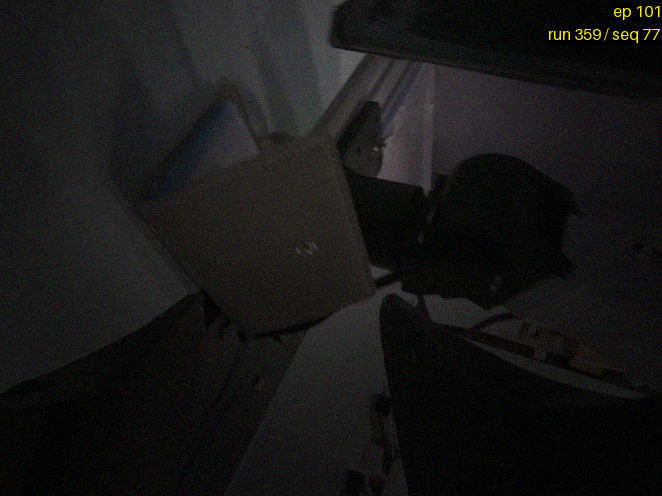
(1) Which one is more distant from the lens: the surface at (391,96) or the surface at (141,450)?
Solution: Of the pair the surface at (391,96) and the surface at (141,450), the one farther out is the surface at (391,96).
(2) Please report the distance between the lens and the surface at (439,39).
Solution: The image puts the surface at (439,39) at a depth of 9.7 centimetres.
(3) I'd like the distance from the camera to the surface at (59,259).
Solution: The surface at (59,259) sits 14.4 centimetres from the camera.
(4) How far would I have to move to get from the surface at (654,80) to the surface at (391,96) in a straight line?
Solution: As the crow flies, the surface at (654,80) to the surface at (391,96) is 34.1 centimetres.
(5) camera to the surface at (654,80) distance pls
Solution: The z-distance from the camera to the surface at (654,80) is 9.4 centimetres.
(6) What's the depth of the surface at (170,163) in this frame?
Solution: The surface at (170,163) has a depth from the camera of 17.9 centimetres.
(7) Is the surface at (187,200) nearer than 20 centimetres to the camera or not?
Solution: Yes
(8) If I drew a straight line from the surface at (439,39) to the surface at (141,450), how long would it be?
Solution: Measured in 3D, the distance from the surface at (439,39) to the surface at (141,450) is 10.5 centimetres.
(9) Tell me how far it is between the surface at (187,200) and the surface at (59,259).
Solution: The real-world distance between the surface at (187,200) and the surface at (59,259) is approximately 4.9 centimetres.
